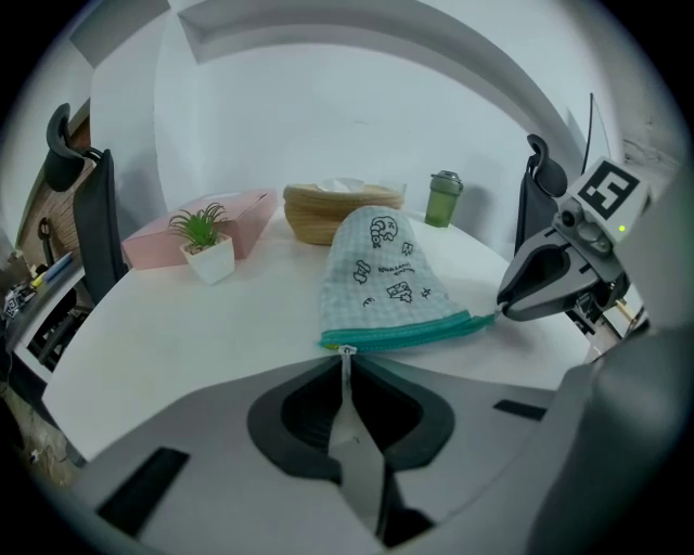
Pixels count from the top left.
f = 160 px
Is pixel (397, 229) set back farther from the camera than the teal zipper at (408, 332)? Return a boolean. True
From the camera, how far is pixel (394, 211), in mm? Approx. 192mm.
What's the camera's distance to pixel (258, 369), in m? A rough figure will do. Approx. 0.10m.
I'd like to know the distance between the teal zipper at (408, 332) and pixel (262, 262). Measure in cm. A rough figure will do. Approx. 20cm.
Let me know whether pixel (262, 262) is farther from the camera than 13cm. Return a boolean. True
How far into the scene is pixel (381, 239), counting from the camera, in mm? Approx. 178mm.
